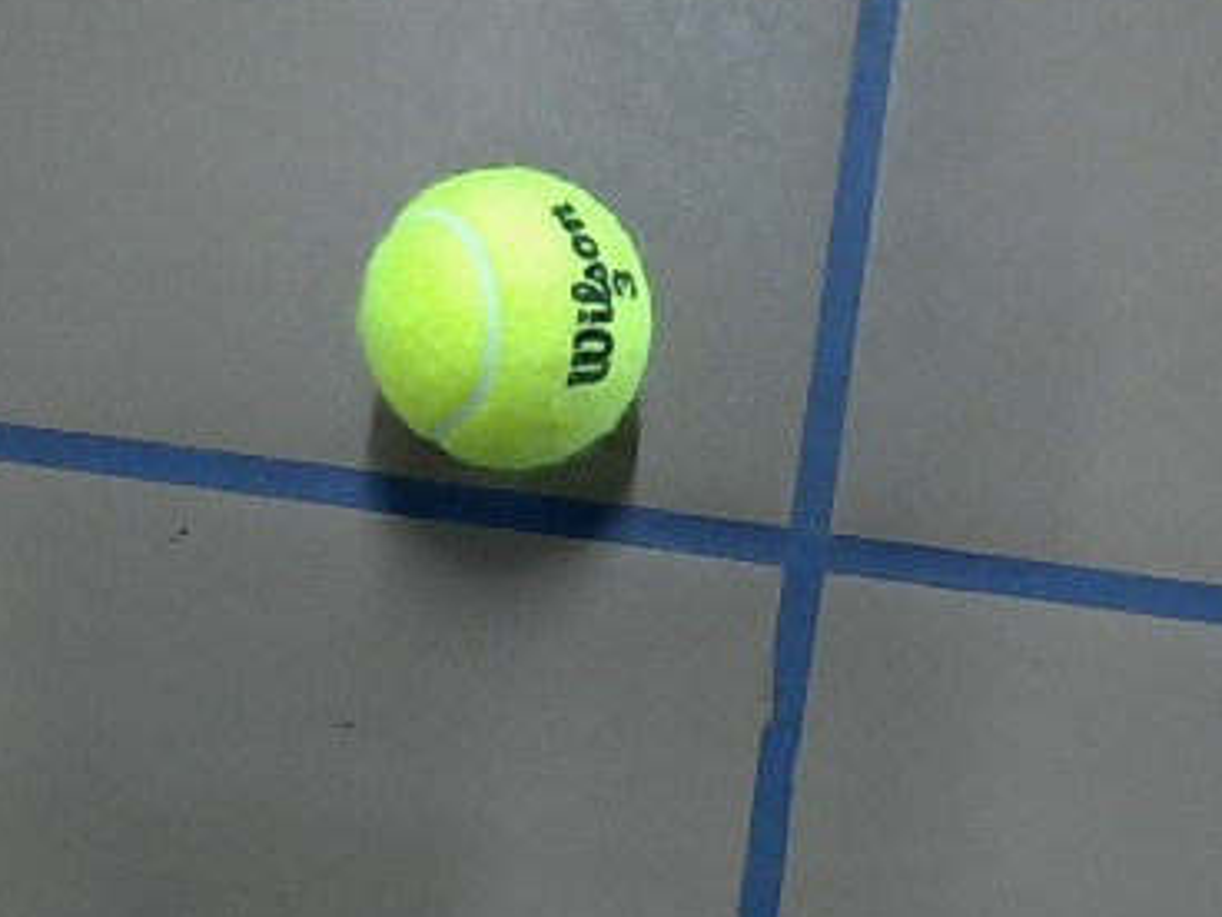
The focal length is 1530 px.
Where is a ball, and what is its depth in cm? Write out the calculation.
Position in the image: (506, 287)
Endpoints: (385, 234), (634, 400)
Size in pixels = sqrt((634 - 385)^2 + (400 - 234)^2) = 299 px
Physical size: about 6.6 cm
Distance from the camera = focal length * physical size / size in pixels = 1530 * 6.6 / 299 = 33.8 cm
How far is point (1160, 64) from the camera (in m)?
0.40
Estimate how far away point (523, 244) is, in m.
0.33
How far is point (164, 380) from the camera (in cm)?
39.4
